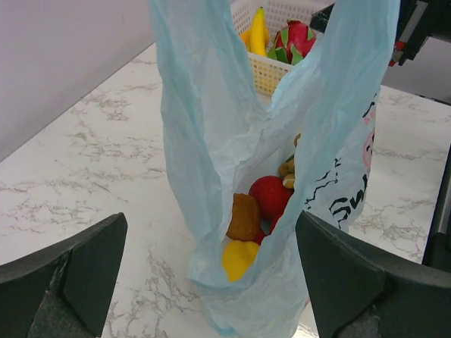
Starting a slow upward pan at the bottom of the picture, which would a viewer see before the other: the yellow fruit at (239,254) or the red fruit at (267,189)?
the yellow fruit
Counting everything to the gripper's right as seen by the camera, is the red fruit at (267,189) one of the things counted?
yes
